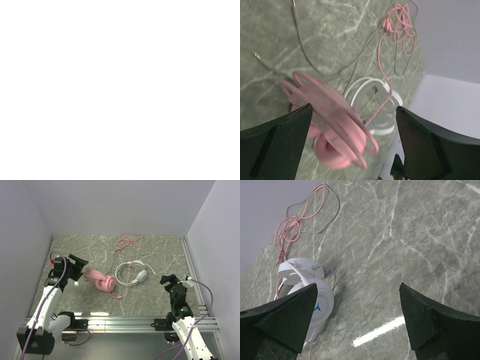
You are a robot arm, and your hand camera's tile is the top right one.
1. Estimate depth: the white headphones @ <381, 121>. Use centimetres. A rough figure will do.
51
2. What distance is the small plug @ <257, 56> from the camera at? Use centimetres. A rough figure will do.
23
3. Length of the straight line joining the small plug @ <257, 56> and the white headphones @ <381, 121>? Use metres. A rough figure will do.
0.41
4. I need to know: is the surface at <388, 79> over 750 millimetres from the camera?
no
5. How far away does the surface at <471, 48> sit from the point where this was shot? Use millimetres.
613
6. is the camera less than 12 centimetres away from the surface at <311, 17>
no
